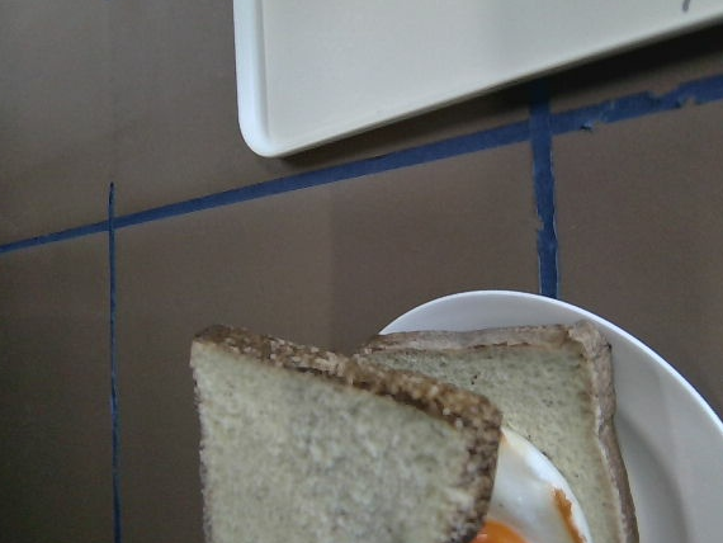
**Depth estimate for pixel (157,383), please. I need it in inches. Roughly is fine.**
approx. 19 inches

**I'd like to know the distance between pixel (103,138) and pixel (316,66). I need it in inches. Roughly is fine.**
approx. 11 inches

**is pixel (316,66) closer than 6 inches to the camera
Reply YES or NO.**
NO

**Please determine how far apart pixel (716,508) and pixel (156,369) are. I need it in inches. Roughly is fine.**
approx. 16 inches

**How far off is pixel (93,138) from whoever took this picture? I need it in inches. Roughly is fine.**
approx. 22 inches

**From the viewpoint of this shot, is pixel (435,113) under 9 inches away? Reply YES or NO.**
NO

**Is pixel (156,369) or is pixel (716,508) the farther one from the camera?**
pixel (156,369)

